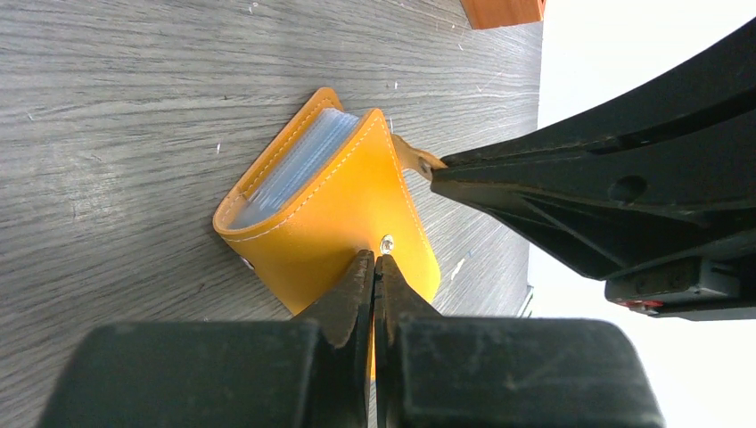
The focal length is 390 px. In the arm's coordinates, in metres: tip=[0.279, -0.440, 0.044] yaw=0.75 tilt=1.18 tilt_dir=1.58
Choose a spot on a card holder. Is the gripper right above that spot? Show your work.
Card holder: pixel (350, 211)
Going straight down, the gripper lands at: (315, 254)
Error right in the image: about -0.014 m, after correcting for the viewing angle (in raw pixels, the point is right of the landing spot)
Error up in the image: about 0.021 m
Image right, in the arm's axes = (cos(yaw), sin(yaw)) = (cos(0.75), sin(0.75)) = (0.732, 0.682)
Image up, in the arm's axes = (-sin(yaw), cos(yaw)) = (-0.682, 0.732)
Move = error right * image right + error up * image up = -0.014 * (0.732, 0.682) + 0.021 * (-0.682, 0.732) = (-0.025, 0.006) m
Goal = tip + move = (0.279, -0.440) + (-0.025, 0.006) = (0.254, -0.434) m
Length of the move = sqrt((-0.025)^2 + 0.006^2) = 0.026 m
Lined up (within 0.02 m)? 0.026 >= 0.02, so no
